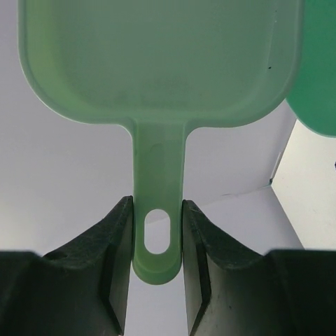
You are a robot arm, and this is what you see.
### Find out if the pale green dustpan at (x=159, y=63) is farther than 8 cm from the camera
yes

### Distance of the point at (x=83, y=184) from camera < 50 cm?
no

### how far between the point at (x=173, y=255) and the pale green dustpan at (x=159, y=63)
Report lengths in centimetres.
9.8 cm

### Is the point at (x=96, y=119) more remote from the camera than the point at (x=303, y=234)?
no

